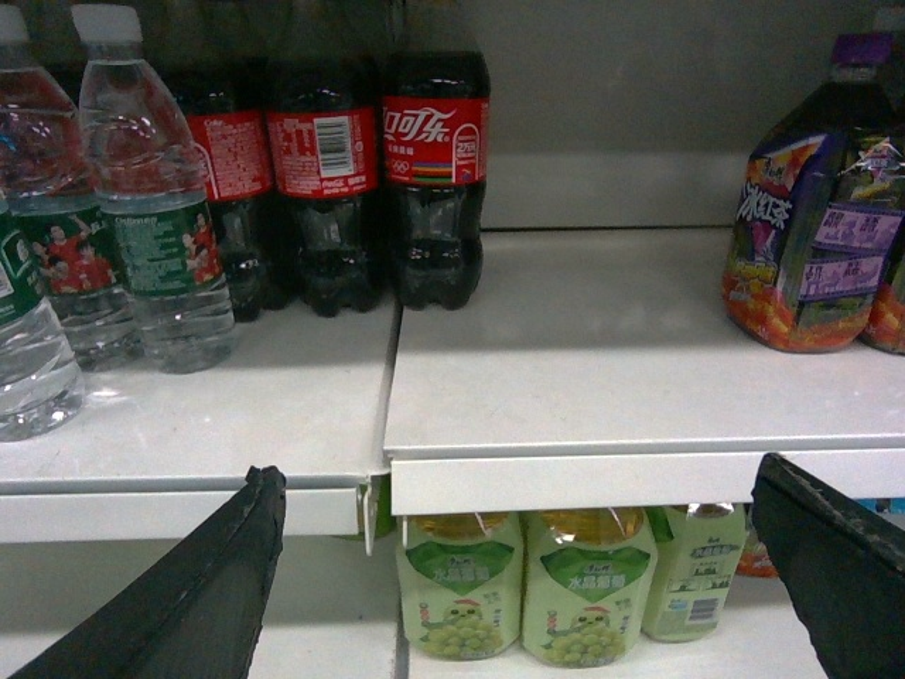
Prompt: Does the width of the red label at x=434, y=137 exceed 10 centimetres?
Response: no

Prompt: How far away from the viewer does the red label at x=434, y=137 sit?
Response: About 39 centimetres from the camera.

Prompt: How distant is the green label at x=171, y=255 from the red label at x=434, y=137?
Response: Estimated: 19 centimetres.

